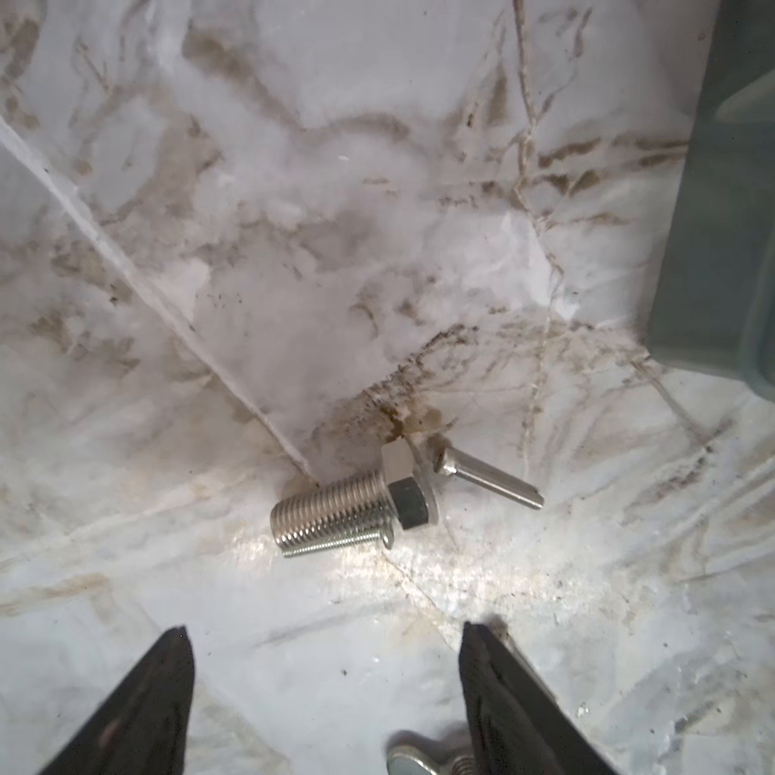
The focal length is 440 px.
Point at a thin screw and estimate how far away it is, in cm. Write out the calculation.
Pixel: (490, 480)
Endpoints: (433, 455), (543, 496)
Size in the image = sqrt((543 - 433)^2 + (496 - 455)^2) = 117 px
Physical size ≈ 3.7 cm
Distance from the camera = focal length * physical size / size in the image = 440 * 3.7 / 117 = 13.9 cm
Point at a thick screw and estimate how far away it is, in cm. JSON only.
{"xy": [341, 514], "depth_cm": 13.7}
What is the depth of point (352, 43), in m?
0.12
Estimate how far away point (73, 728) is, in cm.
17.4
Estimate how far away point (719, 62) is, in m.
0.11
